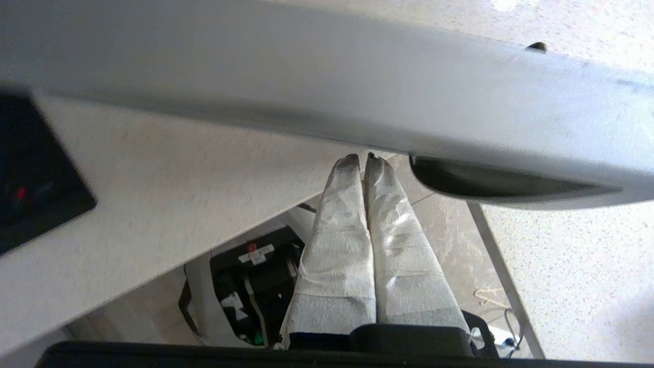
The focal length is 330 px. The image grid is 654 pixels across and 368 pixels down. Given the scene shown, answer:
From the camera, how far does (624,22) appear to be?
388 mm

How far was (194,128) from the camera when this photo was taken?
350mm

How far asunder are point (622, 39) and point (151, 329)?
5.079 feet

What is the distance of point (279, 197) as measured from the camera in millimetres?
374

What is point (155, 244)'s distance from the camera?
1.206 feet

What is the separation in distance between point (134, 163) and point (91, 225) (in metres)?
0.08

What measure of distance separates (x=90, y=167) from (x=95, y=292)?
0.14 meters

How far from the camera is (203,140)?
0.36m

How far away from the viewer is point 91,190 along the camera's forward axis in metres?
0.35

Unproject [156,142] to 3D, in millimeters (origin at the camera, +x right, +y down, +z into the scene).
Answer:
(-183, -47, 354)

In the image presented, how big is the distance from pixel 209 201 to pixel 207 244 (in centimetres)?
5.0

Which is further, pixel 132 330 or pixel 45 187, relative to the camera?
pixel 132 330

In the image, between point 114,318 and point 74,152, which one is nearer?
point 74,152

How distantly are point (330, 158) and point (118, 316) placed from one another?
1302 mm

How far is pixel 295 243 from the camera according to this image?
3.346ft

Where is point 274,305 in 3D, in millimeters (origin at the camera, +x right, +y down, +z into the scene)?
(-166, 383, 1057)

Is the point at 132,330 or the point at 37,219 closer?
the point at 37,219

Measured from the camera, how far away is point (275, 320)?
105.8cm

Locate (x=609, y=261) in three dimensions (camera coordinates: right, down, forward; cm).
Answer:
(36.2, 9.7, 41.5)

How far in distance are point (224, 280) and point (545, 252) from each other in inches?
34.74

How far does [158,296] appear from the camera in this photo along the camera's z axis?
125.0 cm
